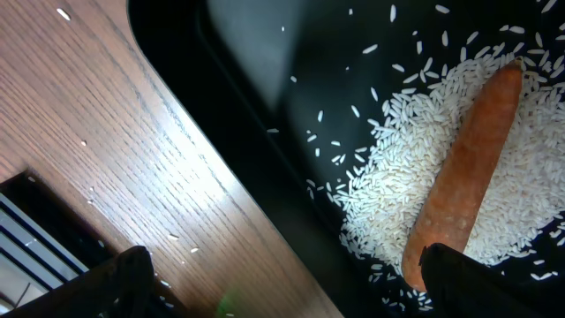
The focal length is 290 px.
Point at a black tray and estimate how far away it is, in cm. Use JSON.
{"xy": [224, 56], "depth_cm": 14.6}
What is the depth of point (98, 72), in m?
0.16
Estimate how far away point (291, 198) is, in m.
0.16
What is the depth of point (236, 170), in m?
0.13
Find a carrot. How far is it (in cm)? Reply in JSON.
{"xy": [444, 224], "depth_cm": 14.6}
